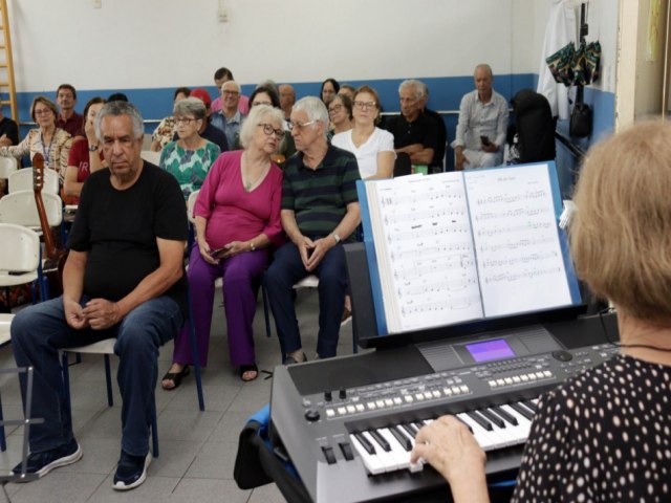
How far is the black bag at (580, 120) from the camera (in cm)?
445.3
